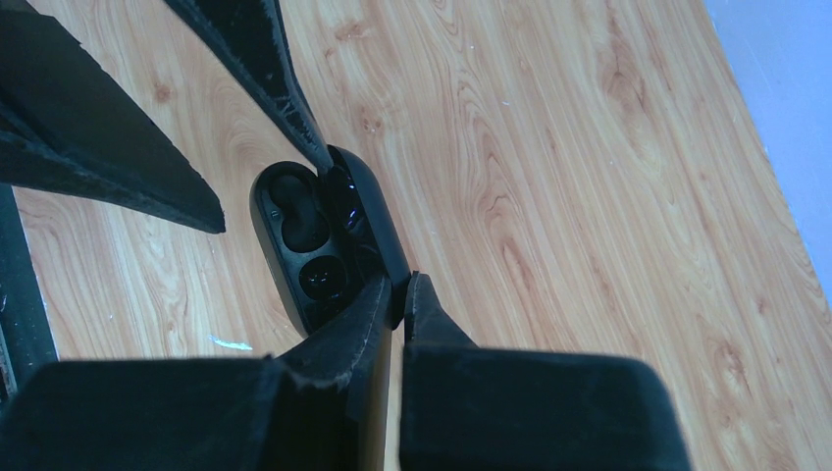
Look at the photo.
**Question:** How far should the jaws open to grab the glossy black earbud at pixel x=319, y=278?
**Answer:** About 1.5 cm

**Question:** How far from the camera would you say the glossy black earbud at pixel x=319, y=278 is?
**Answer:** About 14.0 cm

